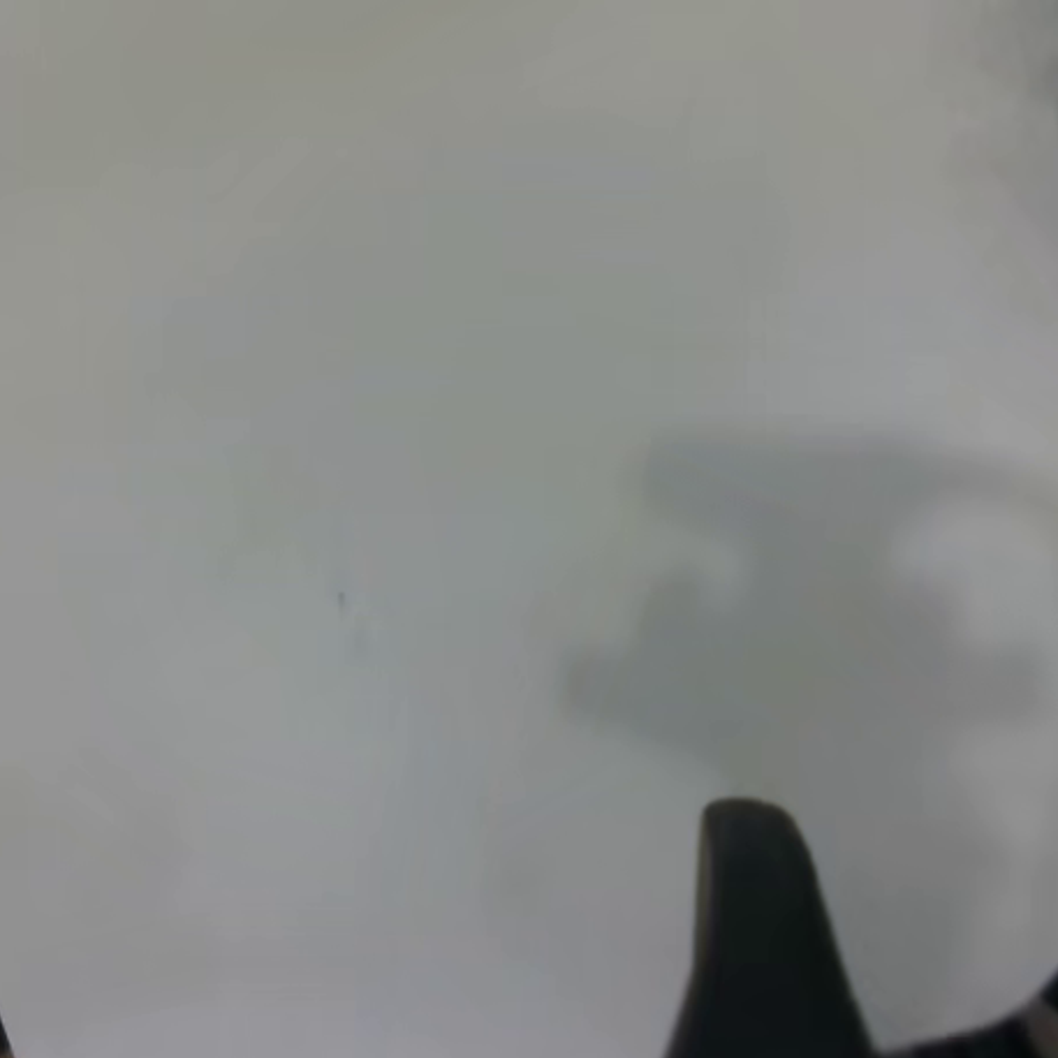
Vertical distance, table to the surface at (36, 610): 0.0 centimetres
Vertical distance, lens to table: 53.4 centimetres
